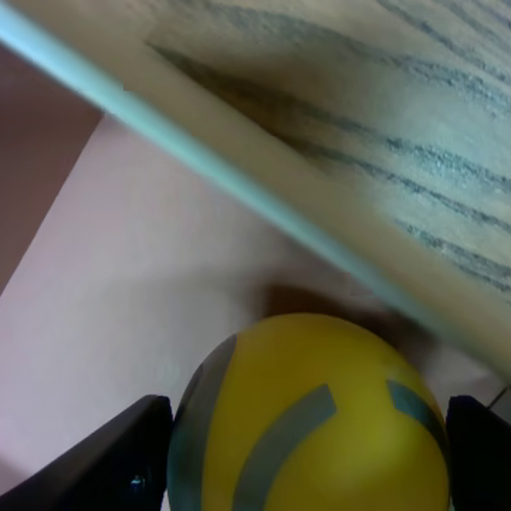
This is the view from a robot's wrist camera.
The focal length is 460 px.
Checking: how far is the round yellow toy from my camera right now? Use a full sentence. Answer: The round yellow toy sits 78 mm from the camera.
